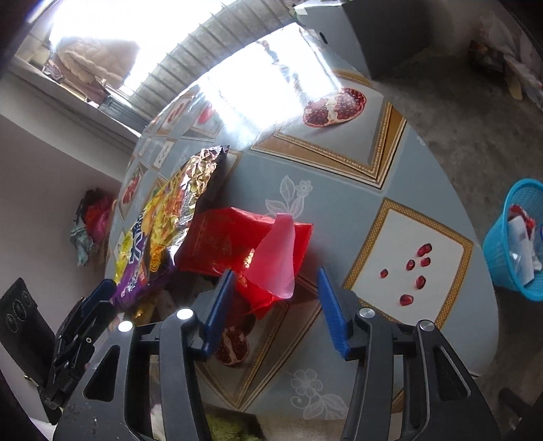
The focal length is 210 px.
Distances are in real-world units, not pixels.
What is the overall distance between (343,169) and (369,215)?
1.60 inches

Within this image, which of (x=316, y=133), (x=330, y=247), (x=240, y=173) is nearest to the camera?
(x=330, y=247)

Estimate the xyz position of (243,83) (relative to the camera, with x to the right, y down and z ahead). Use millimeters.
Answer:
(-54, -222, 275)

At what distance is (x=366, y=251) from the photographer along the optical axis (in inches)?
4.65

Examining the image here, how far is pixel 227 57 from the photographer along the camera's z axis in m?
1.62

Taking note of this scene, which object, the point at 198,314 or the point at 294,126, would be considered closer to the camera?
the point at 198,314

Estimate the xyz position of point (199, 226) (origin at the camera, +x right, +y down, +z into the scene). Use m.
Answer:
(-0.055, 0.002, 0.142)

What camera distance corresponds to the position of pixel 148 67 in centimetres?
141.9

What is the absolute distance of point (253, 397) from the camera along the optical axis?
0.12 meters

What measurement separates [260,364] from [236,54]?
554 mm

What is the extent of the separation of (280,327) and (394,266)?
0.08 metres

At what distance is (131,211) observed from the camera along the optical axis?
14.13 inches

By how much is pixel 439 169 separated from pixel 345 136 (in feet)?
0.26

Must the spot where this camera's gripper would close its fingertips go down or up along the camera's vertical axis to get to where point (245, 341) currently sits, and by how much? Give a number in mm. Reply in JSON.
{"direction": "down", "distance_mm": 52}

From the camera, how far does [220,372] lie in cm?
14.0

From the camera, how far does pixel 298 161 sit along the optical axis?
16.7 cm

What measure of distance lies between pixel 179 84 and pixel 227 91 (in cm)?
221.6

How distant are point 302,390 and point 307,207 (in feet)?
0.43

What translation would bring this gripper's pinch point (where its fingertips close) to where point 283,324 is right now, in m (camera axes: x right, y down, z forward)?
(0.003, 0.031, 0.000)

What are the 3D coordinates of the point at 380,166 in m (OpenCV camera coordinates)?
(0.071, -0.039, 0.129)

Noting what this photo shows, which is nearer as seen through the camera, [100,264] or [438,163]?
[438,163]

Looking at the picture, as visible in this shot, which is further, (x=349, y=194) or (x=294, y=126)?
(x=294, y=126)

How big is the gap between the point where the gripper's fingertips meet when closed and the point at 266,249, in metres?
0.02

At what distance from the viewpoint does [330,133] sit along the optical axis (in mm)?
159

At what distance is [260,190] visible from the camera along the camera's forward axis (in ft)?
0.58

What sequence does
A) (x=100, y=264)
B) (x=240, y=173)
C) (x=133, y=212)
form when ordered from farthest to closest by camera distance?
(x=100, y=264)
(x=133, y=212)
(x=240, y=173)

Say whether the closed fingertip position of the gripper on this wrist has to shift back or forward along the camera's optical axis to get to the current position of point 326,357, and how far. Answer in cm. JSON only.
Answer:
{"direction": "back", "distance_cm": 2.2}
